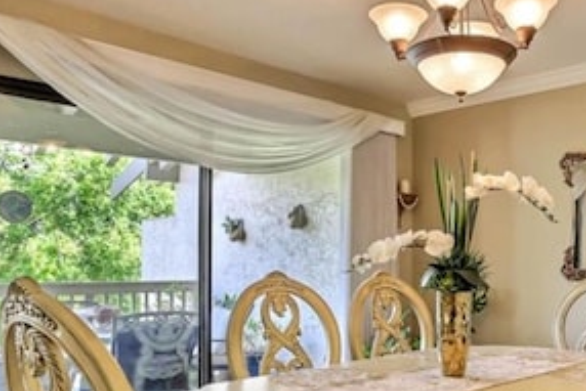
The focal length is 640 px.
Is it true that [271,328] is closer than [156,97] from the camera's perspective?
Yes

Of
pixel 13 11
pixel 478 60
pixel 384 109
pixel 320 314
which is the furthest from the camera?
pixel 384 109

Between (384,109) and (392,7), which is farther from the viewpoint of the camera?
(384,109)

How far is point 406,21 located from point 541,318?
7.85 ft

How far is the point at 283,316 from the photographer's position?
2.52 meters

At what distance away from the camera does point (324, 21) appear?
3.37m

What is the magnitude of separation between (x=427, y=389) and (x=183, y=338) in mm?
2216

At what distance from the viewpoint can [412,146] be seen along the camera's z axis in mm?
4841

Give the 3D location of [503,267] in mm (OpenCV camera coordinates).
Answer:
(1401, 473, 4103)

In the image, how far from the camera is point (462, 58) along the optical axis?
2100 mm

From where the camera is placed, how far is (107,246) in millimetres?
3612

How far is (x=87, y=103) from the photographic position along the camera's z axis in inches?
127

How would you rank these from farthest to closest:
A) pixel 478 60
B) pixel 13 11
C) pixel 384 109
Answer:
pixel 384 109 > pixel 13 11 > pixel 478 60

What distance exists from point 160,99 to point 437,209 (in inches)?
79.8

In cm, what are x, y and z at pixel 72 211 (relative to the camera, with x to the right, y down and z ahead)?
(-108, 10, 355)

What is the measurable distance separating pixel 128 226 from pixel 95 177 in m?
0.30

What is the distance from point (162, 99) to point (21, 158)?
715mm

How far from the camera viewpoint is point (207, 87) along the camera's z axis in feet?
12.1

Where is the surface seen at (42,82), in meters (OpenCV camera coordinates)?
(-1.14, -0.51, 3.40)

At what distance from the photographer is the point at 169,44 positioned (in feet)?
12.3

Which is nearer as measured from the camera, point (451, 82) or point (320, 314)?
point (451, 82)

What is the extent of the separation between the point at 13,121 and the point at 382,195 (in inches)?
83.8

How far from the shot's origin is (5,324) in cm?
135
